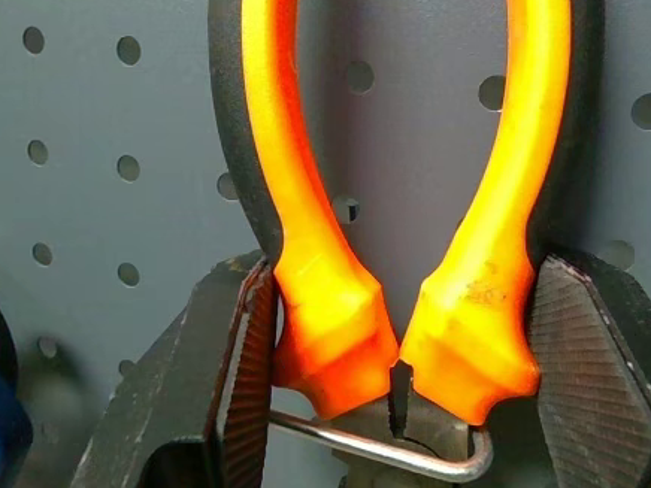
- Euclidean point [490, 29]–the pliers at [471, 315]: 4.9 cm
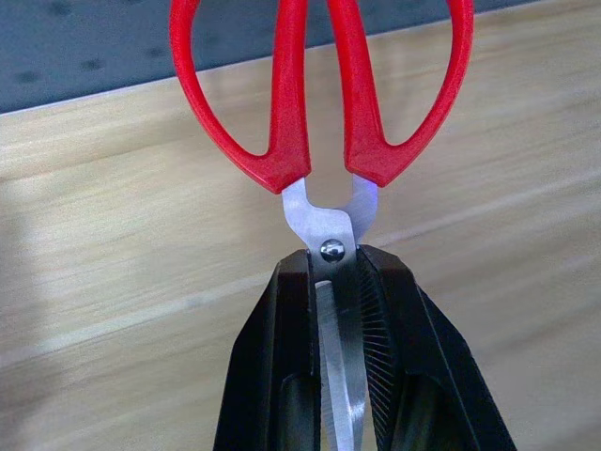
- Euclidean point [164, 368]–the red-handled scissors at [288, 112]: 9.3 cm
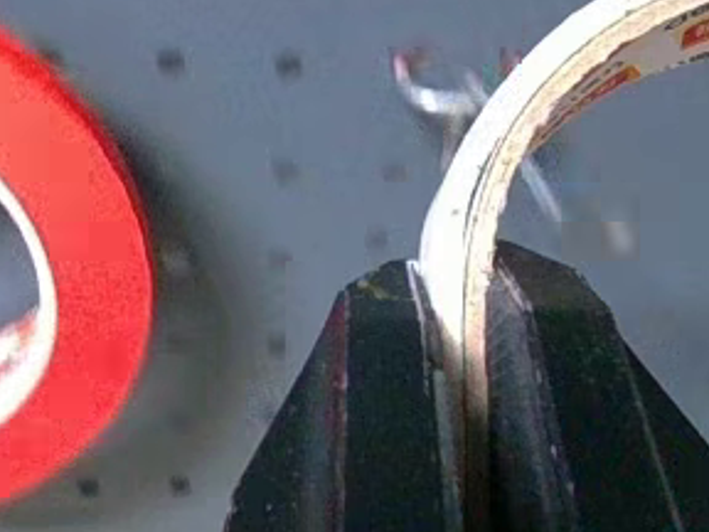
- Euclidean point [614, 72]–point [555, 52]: 0.9 cm
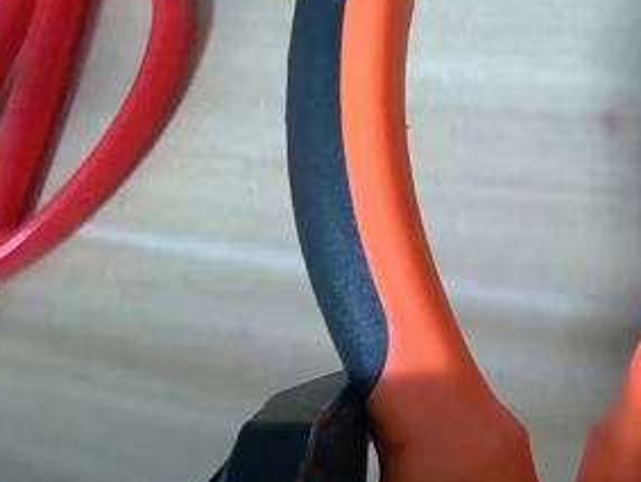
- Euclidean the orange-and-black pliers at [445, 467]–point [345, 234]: 2.5 cm
